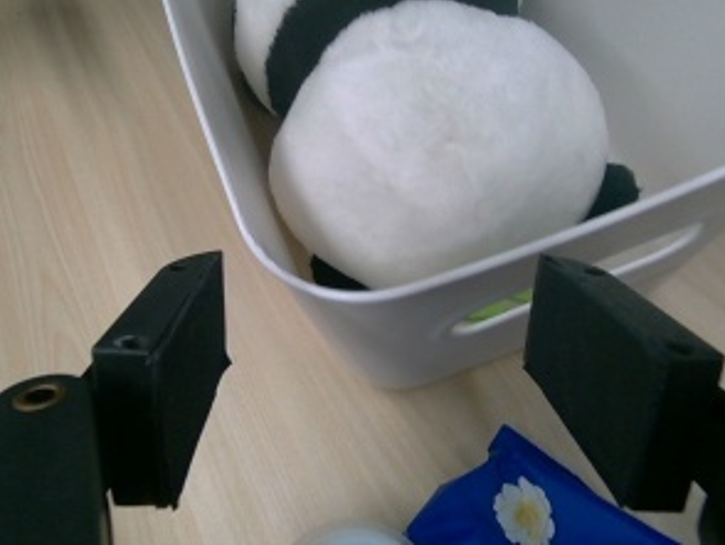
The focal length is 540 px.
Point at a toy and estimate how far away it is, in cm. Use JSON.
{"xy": [440, 151], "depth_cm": 17.8}
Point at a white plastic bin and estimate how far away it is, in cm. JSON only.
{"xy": [704, 33], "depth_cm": 21.1}
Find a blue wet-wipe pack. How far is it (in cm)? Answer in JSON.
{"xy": [519, 501], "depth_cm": 18.5}
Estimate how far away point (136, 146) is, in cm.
36.1
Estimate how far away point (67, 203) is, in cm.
35.0
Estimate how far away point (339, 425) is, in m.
0.26
